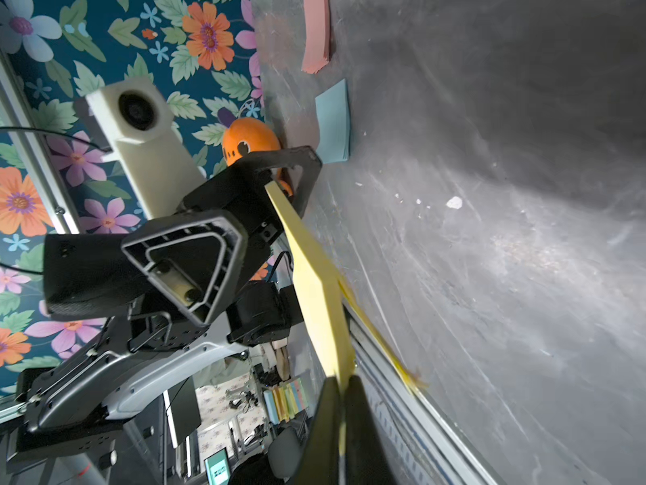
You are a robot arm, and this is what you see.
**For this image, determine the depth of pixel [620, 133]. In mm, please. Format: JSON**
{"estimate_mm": 108}

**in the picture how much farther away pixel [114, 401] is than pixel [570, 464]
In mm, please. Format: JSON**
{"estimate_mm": 166}

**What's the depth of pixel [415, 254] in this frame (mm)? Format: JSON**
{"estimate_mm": 241}

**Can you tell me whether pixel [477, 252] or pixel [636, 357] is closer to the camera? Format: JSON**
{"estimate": "pixel [636, 357]"}

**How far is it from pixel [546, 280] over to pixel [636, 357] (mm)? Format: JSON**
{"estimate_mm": 46}

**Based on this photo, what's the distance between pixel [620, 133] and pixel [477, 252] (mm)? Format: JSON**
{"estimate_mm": 92}

